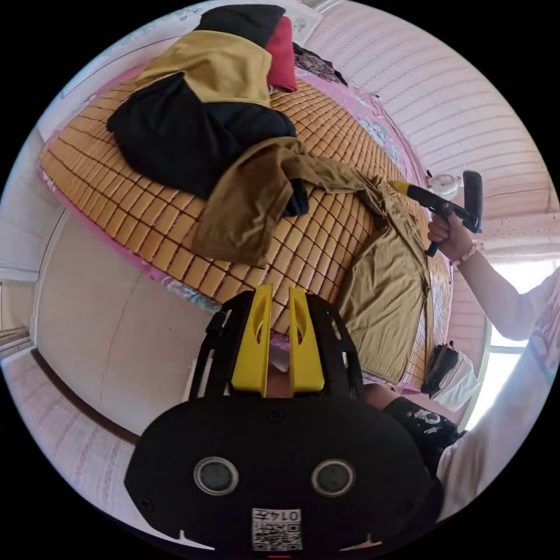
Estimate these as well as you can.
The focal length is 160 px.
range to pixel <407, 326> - 42.2 centimeters.
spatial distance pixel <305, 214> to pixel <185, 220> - 18.0 centimeters.
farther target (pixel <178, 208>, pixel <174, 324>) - Pixel <174, 324>.
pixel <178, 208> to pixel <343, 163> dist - 37.6 centimeters.
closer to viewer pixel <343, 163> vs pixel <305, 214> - Pixel <305, 214>.
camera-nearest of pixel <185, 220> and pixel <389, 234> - Pixel <185, 220>.
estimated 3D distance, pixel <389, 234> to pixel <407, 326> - 29.2 centimeters.
